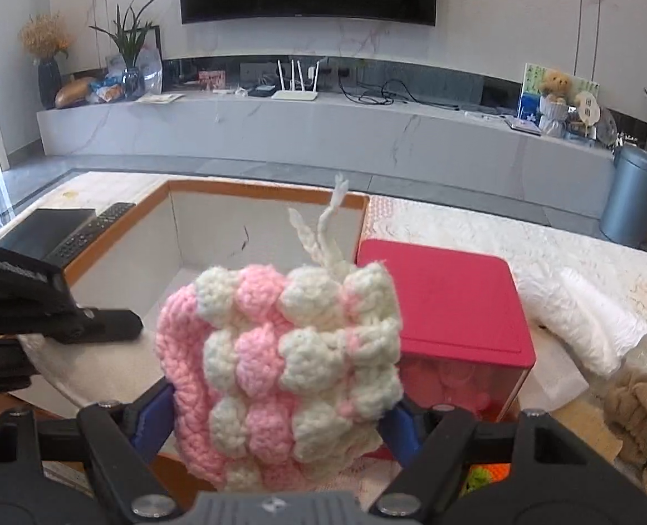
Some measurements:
Q: Compare the depth of pixel (20,143) and pixel (363,301); which is closer to the camera?
A: pixel (363,301)
Q: Find out if pixel (103,155) is farther than 100 cm from the camera
Reply YES or NO.
A: YES
Q: What's the distance to pixel (565,311) from the camera position, in cm? No need to be exact.
A: 31 cm
Q: Tell me how far into the scene pixel (494,350) sits, measured from the camera. Report lengths in cm. No need to be exact.
A: 22 cm
Q: What depth would a depth sensor at the camera report for pixel (111,260), in cm? No need to be exact.
A: 32 cm
Q: What is the distance between the camera and pixel (94,53), in cm? No need to be exact.
A: 189 cm
